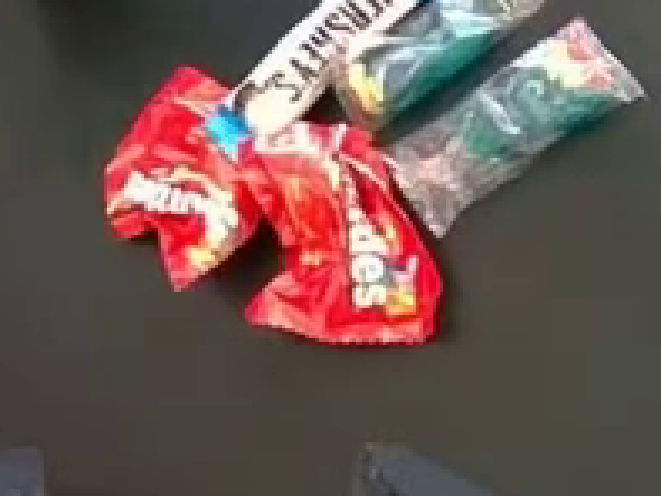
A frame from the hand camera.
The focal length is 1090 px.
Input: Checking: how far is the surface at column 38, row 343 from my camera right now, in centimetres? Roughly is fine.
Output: 42
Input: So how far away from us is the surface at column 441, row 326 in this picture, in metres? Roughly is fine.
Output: 0.35
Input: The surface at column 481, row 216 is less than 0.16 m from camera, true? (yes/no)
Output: No.
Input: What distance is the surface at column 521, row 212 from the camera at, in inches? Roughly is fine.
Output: 14
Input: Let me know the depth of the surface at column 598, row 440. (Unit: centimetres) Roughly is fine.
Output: 32
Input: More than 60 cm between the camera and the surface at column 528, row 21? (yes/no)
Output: No.
